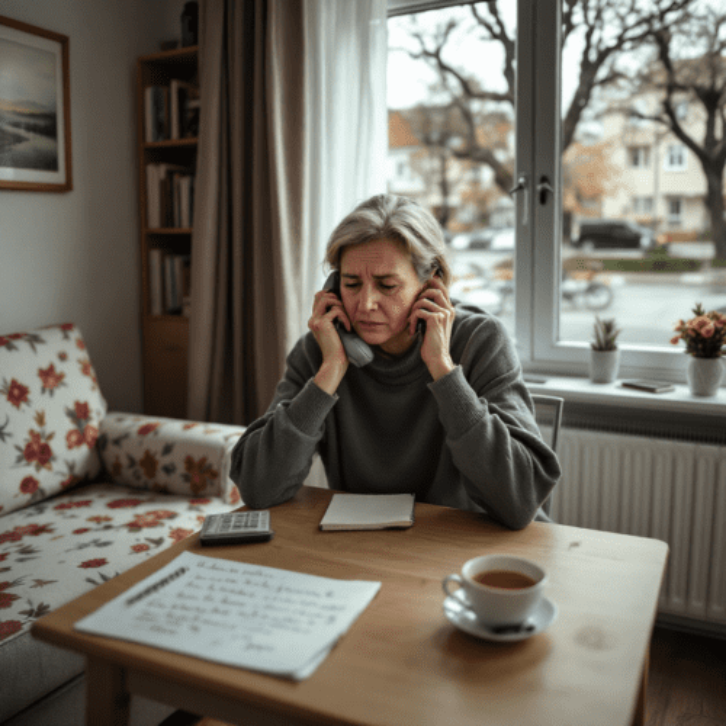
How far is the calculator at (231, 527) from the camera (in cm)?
115.2
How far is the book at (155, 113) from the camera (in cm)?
287.9
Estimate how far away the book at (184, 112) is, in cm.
286.3
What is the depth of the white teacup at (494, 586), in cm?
85.6
